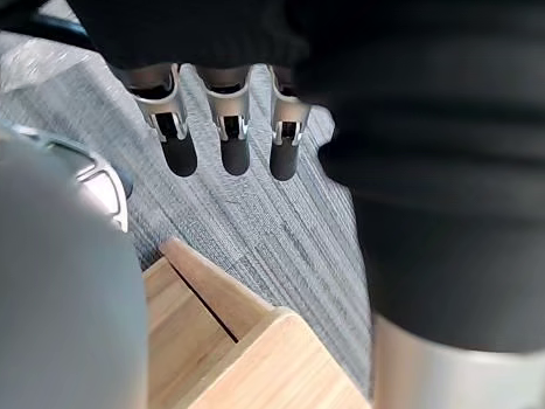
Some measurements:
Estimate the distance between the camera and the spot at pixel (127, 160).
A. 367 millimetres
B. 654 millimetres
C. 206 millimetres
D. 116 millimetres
B

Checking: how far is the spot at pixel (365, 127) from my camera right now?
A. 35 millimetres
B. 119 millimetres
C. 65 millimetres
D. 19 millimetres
C

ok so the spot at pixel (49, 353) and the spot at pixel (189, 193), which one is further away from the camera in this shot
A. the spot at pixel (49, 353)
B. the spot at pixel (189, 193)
B

